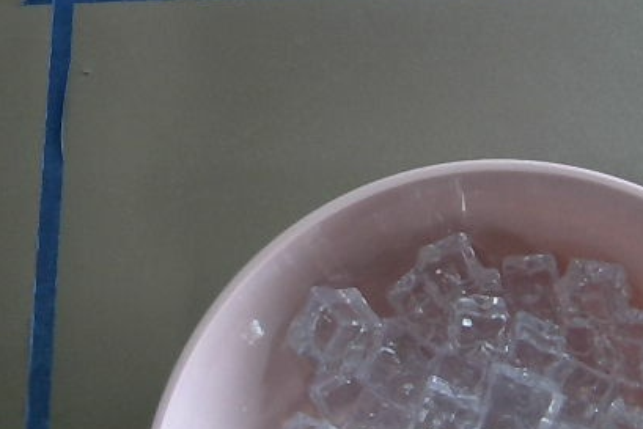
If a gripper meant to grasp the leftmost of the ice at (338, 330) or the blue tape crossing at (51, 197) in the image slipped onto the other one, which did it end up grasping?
The ice.
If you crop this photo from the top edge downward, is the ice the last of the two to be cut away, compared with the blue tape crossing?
Yes.
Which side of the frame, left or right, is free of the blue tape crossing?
Right.
